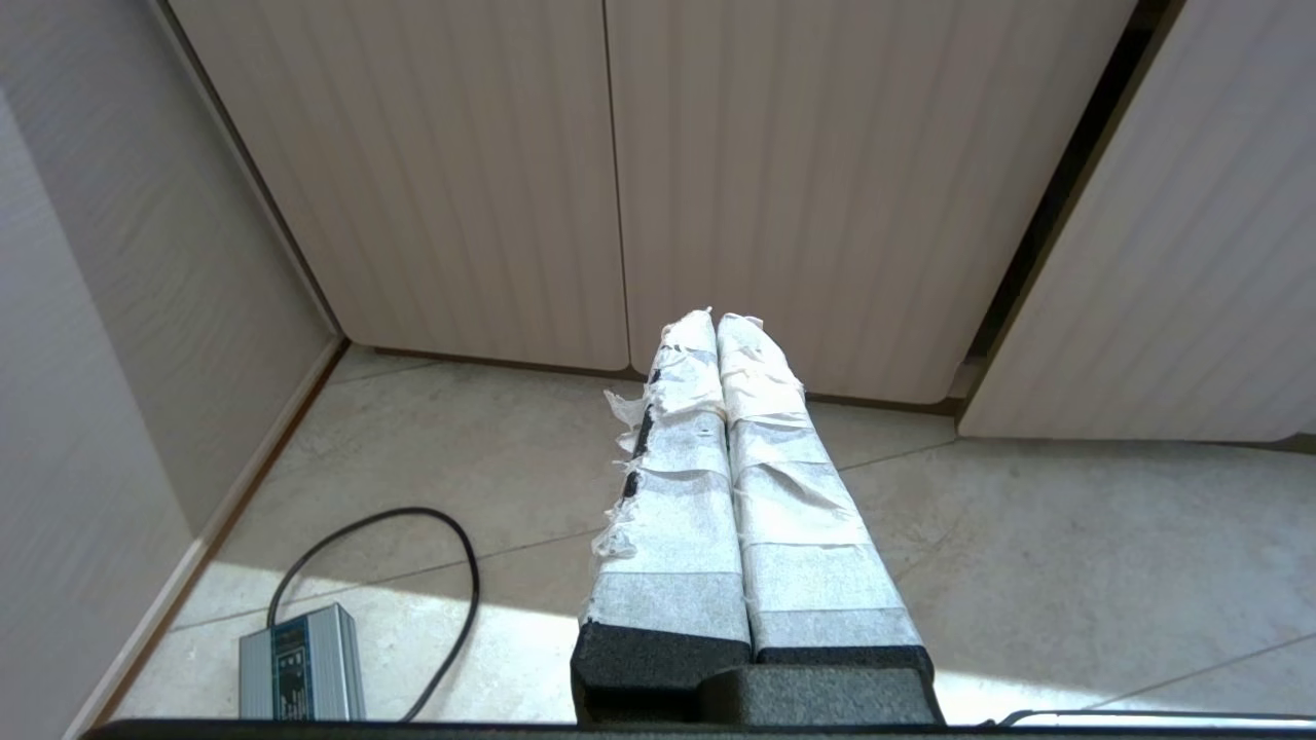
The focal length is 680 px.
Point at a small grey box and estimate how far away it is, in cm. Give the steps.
Position in the image: (299, 661)
Edge pixels: (240, 661), (359, 661)
Apparent span = 359 − 240 = 119 px
Actual span ≈ 12.1 cm
Depth = focal length × actual span / apparent span = 680 × 12.1 / 119 = 69.1 cm
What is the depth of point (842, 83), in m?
0.60
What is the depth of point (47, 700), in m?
0.67
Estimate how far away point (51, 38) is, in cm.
59.7
